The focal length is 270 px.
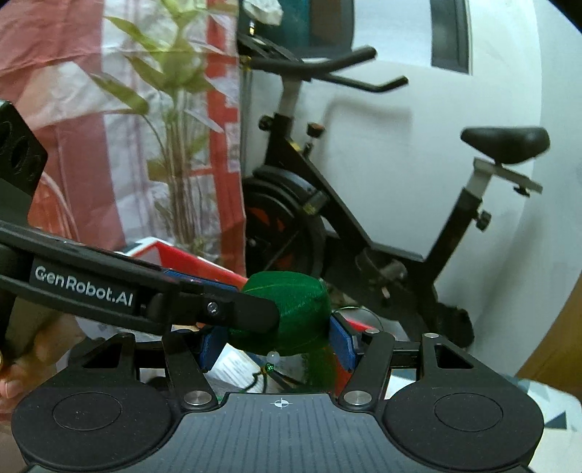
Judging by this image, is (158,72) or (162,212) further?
(162,212)

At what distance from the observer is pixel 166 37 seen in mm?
431

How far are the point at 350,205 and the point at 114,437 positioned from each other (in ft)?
3.554

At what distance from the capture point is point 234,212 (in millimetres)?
826

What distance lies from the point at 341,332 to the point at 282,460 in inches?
2.99

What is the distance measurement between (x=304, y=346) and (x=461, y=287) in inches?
41.84

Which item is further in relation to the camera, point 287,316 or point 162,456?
point 287,316

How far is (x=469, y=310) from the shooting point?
2.987 feet

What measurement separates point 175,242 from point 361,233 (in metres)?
0.532

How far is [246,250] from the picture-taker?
1.023 m

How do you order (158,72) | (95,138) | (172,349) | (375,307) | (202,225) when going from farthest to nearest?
1. (375,307)
2. (202,225)
3. (158,72)
4. (95,138)
5. (172,349)

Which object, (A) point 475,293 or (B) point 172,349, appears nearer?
(B) point 172,349

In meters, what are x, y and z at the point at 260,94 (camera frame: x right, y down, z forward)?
(-0.072, -0.670, 0.996)

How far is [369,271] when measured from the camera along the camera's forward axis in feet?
1.953

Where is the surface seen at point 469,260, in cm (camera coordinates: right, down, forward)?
(72.6, 2.3, 84.6)

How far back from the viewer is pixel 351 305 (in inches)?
44.09

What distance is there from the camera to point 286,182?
2.730ft

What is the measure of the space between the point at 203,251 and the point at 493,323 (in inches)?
39.03

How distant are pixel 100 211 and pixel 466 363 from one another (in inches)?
24.73

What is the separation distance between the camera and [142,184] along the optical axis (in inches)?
21.98

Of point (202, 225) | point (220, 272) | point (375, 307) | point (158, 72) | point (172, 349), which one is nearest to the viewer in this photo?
point (172, 349)

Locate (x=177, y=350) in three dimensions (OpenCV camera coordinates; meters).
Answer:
(-0.032, 0.031, 0.079)

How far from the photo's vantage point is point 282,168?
2.767 ft
